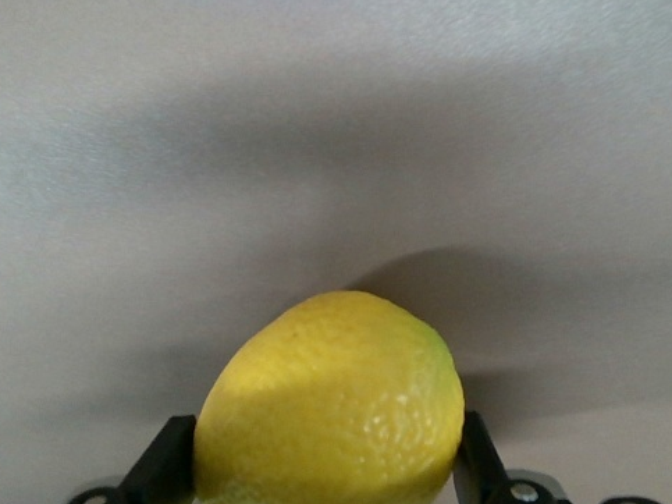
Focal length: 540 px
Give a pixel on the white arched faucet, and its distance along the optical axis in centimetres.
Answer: No white arched faucet in view, so I can't say.
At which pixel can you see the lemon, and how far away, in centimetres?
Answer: (330, 423), 11.7cm
